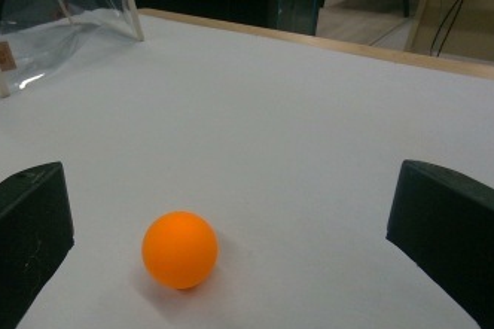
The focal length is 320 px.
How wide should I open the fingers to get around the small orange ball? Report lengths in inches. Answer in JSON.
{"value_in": 1.5}
